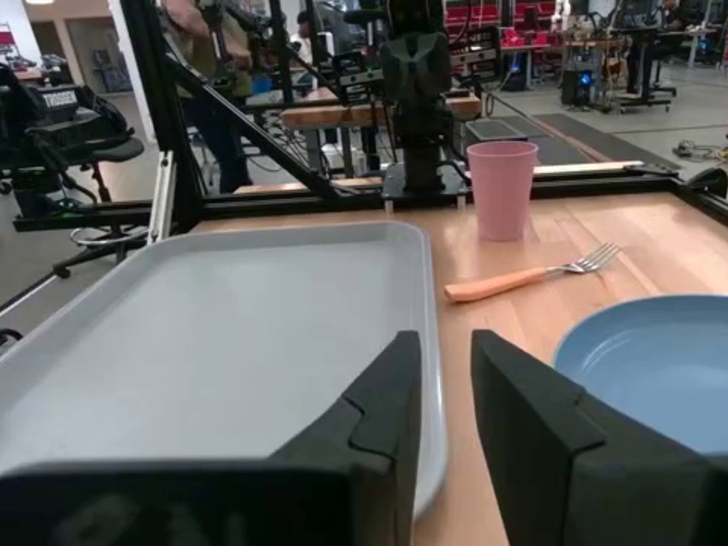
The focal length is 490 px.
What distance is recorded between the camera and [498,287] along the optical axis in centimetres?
45.7

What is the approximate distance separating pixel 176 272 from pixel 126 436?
28.2cm

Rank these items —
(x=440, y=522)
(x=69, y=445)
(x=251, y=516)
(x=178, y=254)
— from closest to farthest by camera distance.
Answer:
1. (x=251, y=516)
2. (x=440, y=522)
3. (x=69, y=445)
4. (x=178, y=254)

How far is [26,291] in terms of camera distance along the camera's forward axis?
8.348ft

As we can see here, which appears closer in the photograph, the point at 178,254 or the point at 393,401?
the point at 393,401

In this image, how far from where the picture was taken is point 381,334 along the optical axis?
41.9cm

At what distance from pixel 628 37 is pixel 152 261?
516.5cm

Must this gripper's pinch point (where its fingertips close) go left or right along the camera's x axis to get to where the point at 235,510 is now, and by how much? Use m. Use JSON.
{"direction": "left", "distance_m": 0.029}

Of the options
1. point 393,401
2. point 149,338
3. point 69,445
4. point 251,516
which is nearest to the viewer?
point 251,516

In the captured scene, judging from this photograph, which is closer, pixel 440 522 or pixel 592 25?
pixel 440 522

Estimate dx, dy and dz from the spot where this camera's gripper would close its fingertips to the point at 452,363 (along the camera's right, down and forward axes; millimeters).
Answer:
(48, 50, 263)

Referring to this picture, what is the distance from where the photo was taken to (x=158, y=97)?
28.54 inches

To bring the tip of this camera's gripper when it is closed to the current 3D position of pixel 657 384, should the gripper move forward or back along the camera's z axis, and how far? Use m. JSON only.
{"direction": "forward", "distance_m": 0.198}

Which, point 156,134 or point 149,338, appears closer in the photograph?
point 149,338

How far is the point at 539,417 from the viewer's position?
0.068 meters

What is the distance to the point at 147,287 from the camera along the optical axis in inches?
22.12

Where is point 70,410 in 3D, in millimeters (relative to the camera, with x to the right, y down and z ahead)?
(-214, 101, 376)

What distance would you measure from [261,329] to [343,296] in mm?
87

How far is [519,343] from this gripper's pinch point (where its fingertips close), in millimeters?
297

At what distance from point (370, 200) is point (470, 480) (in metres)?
0.515

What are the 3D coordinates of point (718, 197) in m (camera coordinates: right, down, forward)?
(0.461, -0.098, 0.592)

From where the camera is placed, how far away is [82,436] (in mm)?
347

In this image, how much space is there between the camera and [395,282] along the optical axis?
19.94 inches

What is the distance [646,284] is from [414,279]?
0.738ft

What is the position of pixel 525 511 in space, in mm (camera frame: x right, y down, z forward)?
(26, 38, 75)

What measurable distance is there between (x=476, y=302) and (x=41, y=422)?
0.355 m

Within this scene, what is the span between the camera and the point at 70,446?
339 mm
